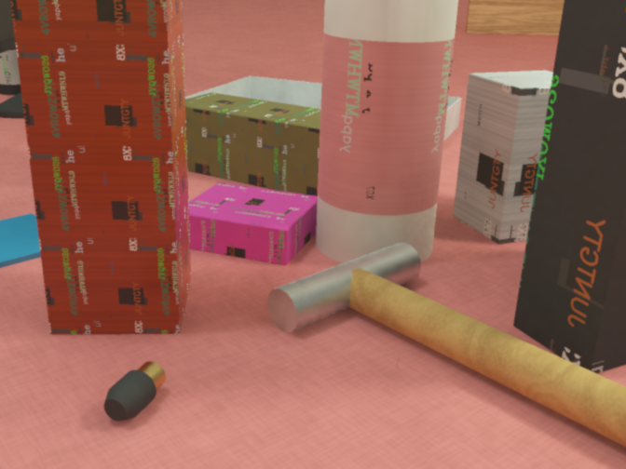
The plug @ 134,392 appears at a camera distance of 0.331 metres.
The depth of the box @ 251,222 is 0.503 metres.
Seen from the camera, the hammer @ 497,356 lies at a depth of 0.364 metres.
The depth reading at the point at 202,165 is 0.690 metres.
